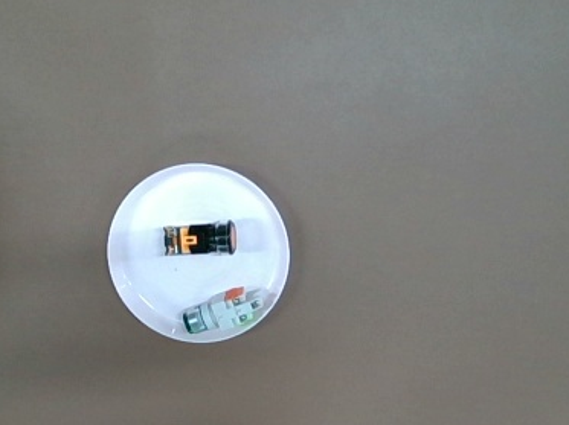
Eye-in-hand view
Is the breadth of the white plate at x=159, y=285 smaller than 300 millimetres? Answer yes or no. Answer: Yes
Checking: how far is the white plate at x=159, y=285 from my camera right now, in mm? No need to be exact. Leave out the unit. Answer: 619
